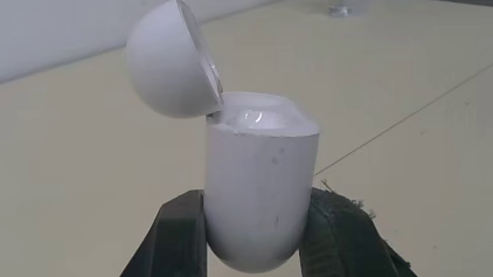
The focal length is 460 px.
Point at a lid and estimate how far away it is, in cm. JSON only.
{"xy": [174, 77], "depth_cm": 7.6}
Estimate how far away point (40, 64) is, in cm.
58.5
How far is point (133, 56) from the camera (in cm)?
7.7
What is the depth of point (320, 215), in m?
0.080
